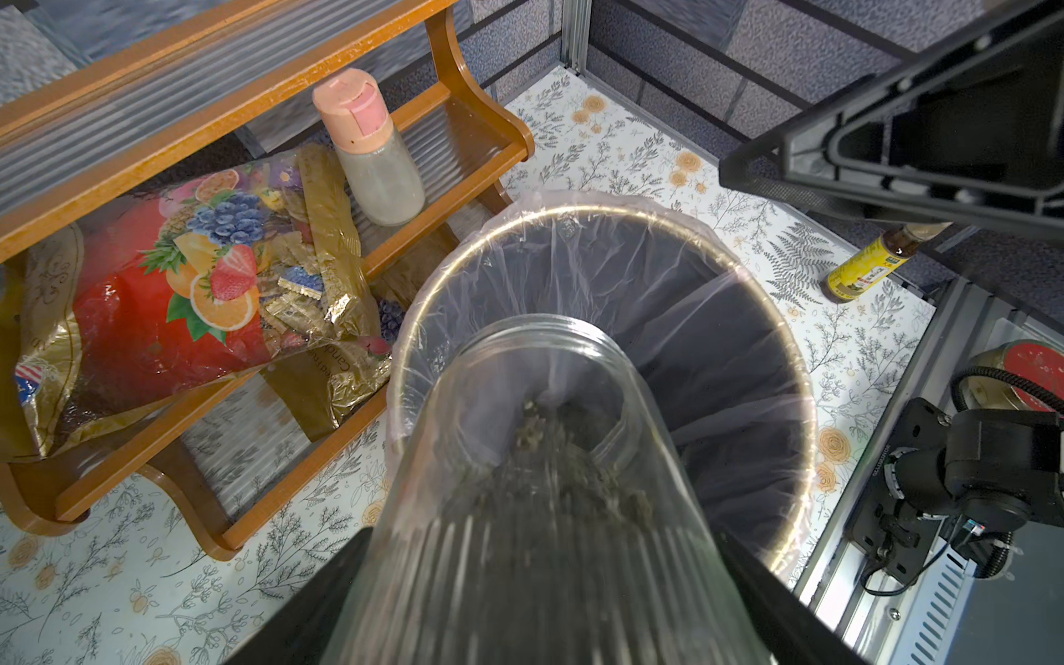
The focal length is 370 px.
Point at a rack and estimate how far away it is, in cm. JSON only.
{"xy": [241, 56], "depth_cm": 25.4}
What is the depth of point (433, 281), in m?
0.217
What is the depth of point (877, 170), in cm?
11.1
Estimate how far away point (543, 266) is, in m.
0.262
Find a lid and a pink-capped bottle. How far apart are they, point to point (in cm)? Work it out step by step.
Lid: at (349, 100), depth ≈ 27.4 cm
Pink-capped bottle: at (382, 174), depth ≈ 32.6 cm
Offset across the image ≈ 3.1 cm
Depth offset = 32.6 - 27.4 = 5.2 cm
Distance = sqrt(offset across the image^2 + depth offset^2) = sqrt(3.1^2 + 5.2^2) = 6.1 cm
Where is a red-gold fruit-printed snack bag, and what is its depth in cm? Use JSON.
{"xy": [205, 278], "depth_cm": 27.8}
